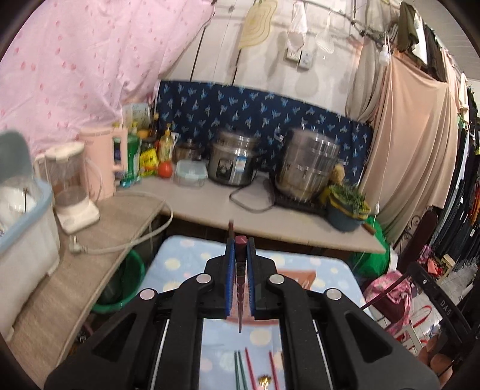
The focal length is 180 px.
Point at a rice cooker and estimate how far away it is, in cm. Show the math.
Pixel: (234, 162)
Opposite edges: (227, 184), (238, 133)
Size in pixels = sqrt((238 - 227)^2 + (184 - 133)^2) = 52 px
Physical size ≈ 25.2 cm
Distance = focal length * physical size / size in pixels = 180 * 25.2 / 52 = 87.2 cm
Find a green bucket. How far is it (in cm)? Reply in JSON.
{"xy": [126, 285], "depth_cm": 55.9}
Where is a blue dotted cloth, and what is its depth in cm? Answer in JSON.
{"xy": [186, 264], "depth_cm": 49.0}
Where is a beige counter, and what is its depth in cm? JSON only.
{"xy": [285, 219], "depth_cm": 77.1}
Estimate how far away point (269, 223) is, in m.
0.715
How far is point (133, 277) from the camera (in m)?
0.586
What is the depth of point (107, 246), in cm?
37.1
